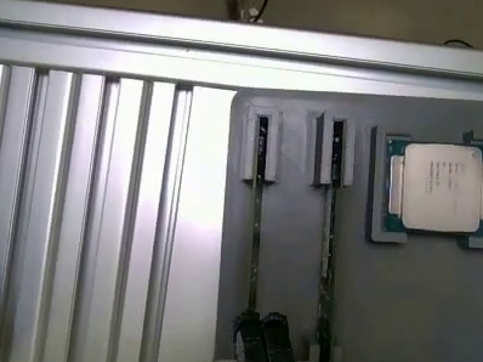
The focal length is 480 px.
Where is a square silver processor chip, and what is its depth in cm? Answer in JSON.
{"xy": [441, 180], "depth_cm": 22.8}
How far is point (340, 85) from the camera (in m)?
0.253
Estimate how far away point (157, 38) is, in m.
0.258
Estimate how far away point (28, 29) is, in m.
0.267
